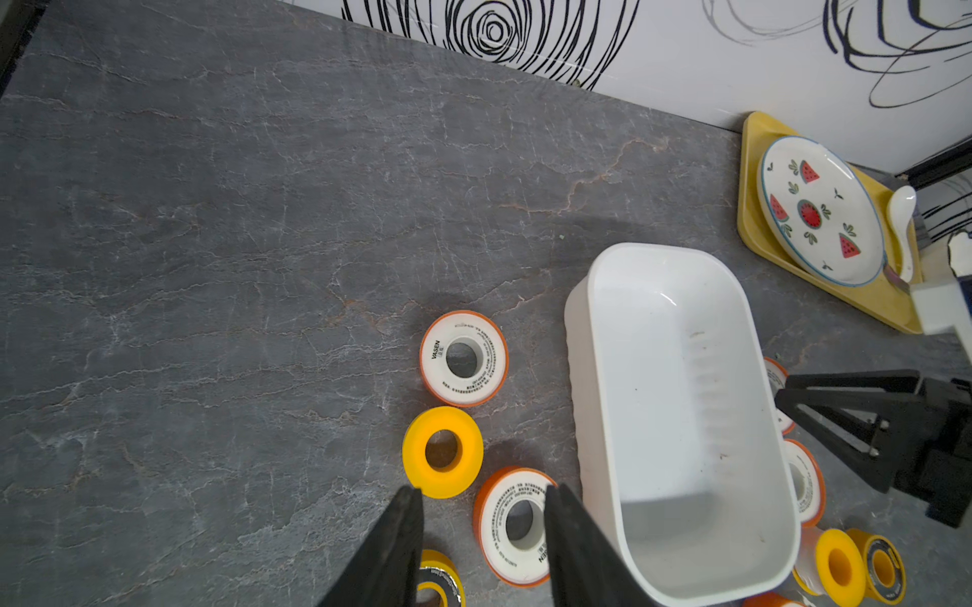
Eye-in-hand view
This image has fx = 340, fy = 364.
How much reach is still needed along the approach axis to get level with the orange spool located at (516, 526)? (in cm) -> 10.4
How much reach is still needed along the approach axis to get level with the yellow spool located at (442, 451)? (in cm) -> 12.7
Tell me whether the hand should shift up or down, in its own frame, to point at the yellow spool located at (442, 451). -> down
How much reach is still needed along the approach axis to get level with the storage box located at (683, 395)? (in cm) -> 19.7
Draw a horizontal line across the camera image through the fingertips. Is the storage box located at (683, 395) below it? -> no
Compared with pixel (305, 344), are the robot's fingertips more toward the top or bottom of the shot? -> bottom
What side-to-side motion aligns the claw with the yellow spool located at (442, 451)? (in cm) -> 3.2 left
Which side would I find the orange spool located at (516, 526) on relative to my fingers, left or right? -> right
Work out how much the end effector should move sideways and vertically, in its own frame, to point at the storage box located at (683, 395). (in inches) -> 7.7 right, 5.3 down
